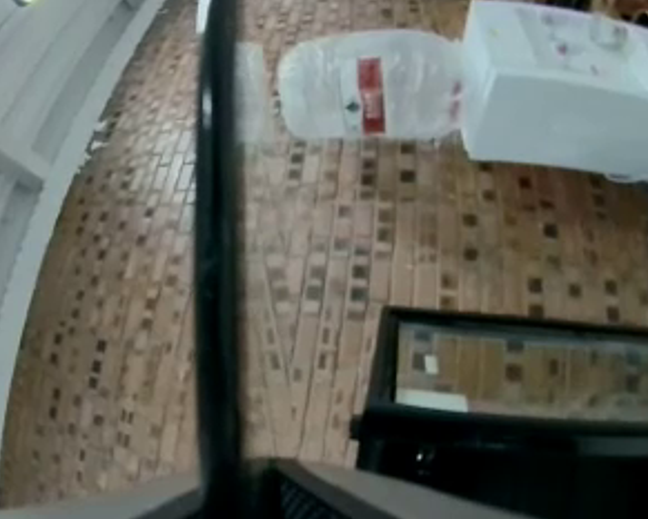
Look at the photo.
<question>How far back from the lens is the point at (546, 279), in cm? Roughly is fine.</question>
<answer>81 cm</answer>
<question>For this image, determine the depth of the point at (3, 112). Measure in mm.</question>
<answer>1189 mm</answer>
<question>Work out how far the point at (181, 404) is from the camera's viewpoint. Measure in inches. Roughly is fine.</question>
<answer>32 in</answer>
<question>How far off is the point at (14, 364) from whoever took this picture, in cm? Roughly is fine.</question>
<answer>94 cm</answer>
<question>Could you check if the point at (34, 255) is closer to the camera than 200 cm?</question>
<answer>yes</answer>
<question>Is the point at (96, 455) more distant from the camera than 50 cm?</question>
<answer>yes</answer>
